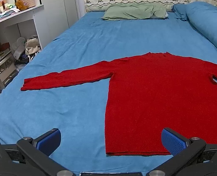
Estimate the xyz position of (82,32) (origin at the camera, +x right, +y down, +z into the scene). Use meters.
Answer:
(-0.217, -0.459, 1.224)

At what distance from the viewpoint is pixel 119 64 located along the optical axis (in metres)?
0.734

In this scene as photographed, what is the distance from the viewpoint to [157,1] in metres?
1.689

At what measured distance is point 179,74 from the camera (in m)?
0.623

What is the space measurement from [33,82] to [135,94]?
0.471 m

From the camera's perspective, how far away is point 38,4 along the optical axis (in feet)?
3.934

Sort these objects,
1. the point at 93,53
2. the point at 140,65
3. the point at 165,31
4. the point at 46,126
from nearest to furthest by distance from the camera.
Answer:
the point at 46,126 → the point at 140,65 → the point at 93,53 → the point at 165,31

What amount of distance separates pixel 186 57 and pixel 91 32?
0.775 m

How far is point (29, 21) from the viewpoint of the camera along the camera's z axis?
1.175 metres

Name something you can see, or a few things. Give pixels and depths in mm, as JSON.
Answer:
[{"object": "red long-sleeved sweater", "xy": [165, 95], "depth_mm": 533}, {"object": "green pillow", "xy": [133, 11], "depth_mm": 1492}, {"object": "blue bed sheet", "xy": [49, 108], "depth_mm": 545}]

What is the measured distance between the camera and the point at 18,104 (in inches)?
22.63

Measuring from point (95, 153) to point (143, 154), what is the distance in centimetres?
12.7

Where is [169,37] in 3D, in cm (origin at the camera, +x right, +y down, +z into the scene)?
(42.7, -36.3, 100.8)

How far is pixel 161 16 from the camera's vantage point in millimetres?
1433

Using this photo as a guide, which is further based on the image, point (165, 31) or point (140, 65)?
point (165, 31)

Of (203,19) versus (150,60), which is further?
(203,19)

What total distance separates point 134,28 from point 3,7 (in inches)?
51.33

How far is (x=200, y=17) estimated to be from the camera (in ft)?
3.330
